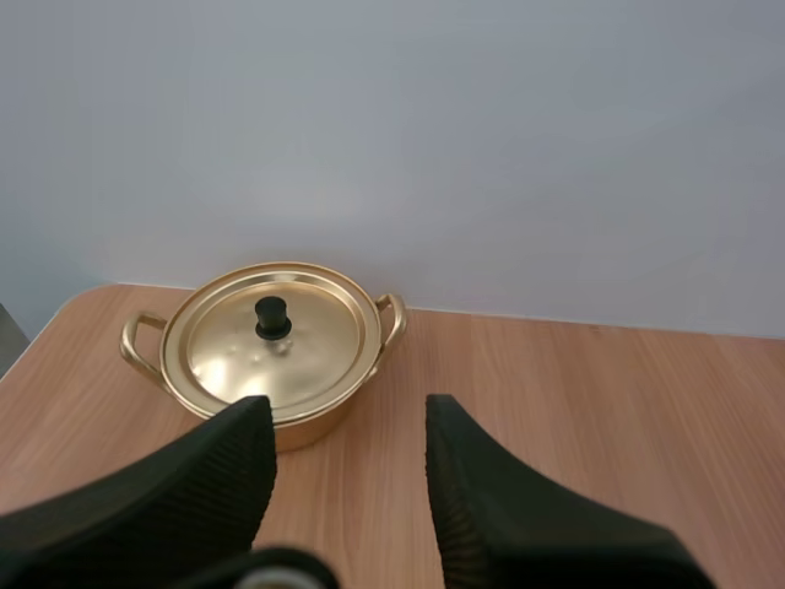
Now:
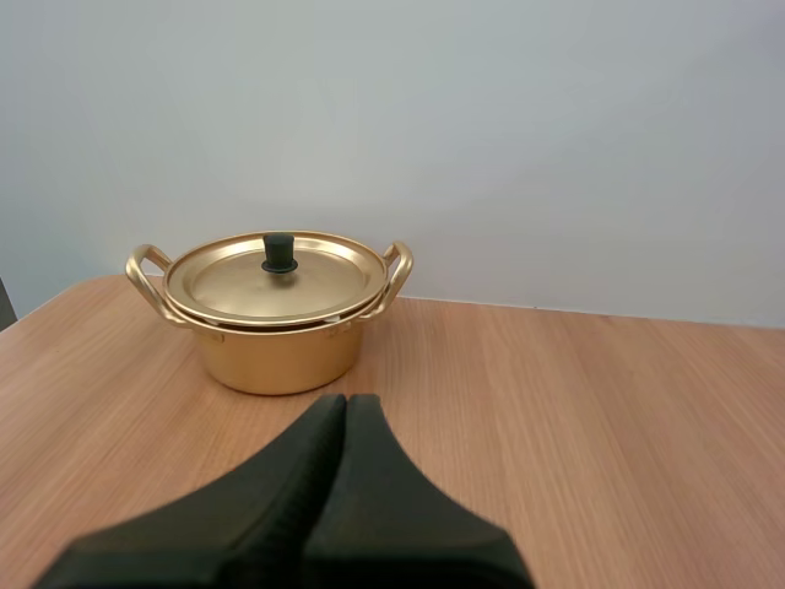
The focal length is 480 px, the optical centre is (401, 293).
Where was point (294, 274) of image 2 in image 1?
[289, 338]
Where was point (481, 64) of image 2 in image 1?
[482, 95]
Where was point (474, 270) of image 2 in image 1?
[467, 286]
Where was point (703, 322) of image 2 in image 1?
[688, 330]
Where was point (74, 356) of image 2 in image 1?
[81, 405]
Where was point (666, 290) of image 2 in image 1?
[656, 304]
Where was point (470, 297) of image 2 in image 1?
[463, 308]
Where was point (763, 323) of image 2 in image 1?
[745, 331]
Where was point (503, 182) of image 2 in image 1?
[501, 209]
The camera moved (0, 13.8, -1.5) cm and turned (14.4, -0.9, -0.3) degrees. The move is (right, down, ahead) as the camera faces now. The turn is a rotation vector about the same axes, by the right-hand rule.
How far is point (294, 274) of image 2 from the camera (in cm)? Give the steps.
In image 1: (289, 338)
Lens distortion: small
Without the rotation = (289, 338) rotated by (-14.4, 0.9, 0.3) degrees = (290, 464)
Disparity in y = 464 - 274 = 190 px
Pixels from centre = 464 - 293 = 171 px
Depth = (focal length * move down - pixels from centre * move ahead) / disparity = (480 * 13.8 - 171 * (-1.5)) / 190 = (6624 - (-256.5)) / 190 = 6880.5 / 190 = 36.2 cm
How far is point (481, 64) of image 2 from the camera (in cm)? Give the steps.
In image 1: (482, 95)
Lens distortion: small
Without the rotation = (482, 95) rotated by (-14.4, 0.9, 0.3) degrees = (485, 225)
Disparity in y = 225 - 64 = 161 px
Pixels from centre = 225 - 293 = -68 px
Depth = (focal length * move down - pixels from centre * move ahead) / disparity = (480 * 13.8 - (-68) * (-1.5)) / 161 = (6624 - 102) / 161 = 6522 / 161 = 40.5 cm
